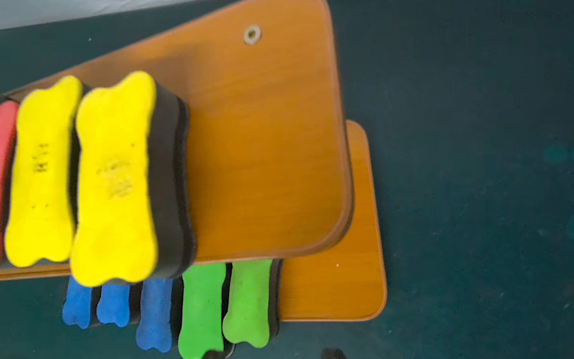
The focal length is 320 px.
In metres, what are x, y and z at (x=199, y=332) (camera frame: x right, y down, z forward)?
(-0.063, 0.102, 0.220)

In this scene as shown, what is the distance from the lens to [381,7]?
0.279 m

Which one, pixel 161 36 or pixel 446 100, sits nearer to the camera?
pixel 161 36

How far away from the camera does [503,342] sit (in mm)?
203

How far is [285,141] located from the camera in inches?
4.41

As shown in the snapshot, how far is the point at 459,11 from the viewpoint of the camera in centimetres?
25.9

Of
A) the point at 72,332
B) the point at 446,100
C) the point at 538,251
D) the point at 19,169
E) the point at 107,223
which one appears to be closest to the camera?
the point at 107,223

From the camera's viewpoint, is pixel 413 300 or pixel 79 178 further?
pixel 413 300

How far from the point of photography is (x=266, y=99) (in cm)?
11.7

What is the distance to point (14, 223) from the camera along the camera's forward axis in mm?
120

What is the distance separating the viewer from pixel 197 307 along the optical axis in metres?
0.223

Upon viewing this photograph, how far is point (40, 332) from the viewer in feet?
1.019

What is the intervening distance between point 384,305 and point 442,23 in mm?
201

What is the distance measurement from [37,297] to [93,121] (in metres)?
0.321

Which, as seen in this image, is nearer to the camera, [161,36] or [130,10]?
[161,36]

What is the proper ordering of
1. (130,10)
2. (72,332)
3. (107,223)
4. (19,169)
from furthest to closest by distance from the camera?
(130,10)
(72,332)
(19,169)
(107,223)

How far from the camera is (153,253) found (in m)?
0.097

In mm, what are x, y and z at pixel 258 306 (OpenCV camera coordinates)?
(-19, 78, 206)

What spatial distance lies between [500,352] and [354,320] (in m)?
0.085

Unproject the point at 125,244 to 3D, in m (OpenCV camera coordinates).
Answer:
(-0.053, 0.020, 0.100)

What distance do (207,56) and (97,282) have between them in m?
0.089

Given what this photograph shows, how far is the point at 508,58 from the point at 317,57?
19.5cm

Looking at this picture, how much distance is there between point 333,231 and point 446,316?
0.519 ft
